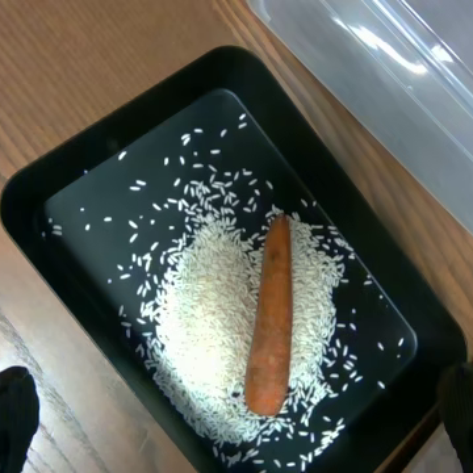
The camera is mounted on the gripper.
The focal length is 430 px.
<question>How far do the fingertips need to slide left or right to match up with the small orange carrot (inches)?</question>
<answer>0.8 inches right</answer>
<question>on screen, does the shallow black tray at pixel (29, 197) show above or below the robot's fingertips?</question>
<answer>above</answer>
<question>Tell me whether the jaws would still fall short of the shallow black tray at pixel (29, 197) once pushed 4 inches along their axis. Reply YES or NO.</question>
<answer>YES</answer>
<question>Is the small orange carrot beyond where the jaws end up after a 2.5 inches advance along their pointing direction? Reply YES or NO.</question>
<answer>YES</answer>
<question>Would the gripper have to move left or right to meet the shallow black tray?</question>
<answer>left</answer>
